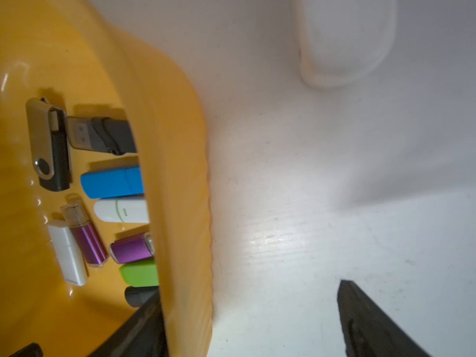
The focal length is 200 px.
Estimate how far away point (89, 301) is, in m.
0.186
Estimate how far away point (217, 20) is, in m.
0.099
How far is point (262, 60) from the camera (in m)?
0.101
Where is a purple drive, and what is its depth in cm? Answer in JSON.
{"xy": [82, 228], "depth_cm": 15.0}
